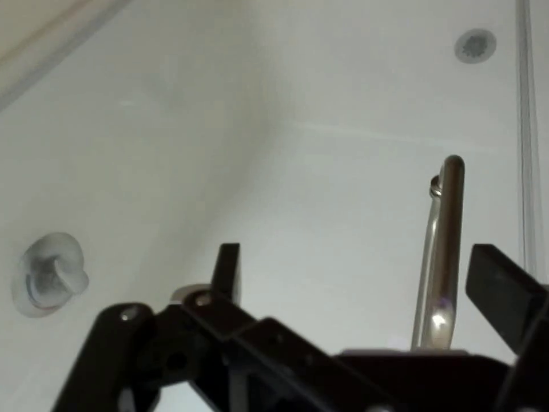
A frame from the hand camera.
- For this photo, is the surface at (2,57) or the surface at (538,322) closer to the camera?
- Going with the surface at (538,322).
- What's the camera's distance to the surface at (511,305)?
- 131 millimeters, roughly.
- Depth reading at the surface at (111,78)?
- 888 millimeters or so.
- How far apart, point to point, are the surface at (66,337) and the surface at (545,381)?
- 1007 millimeters or so.
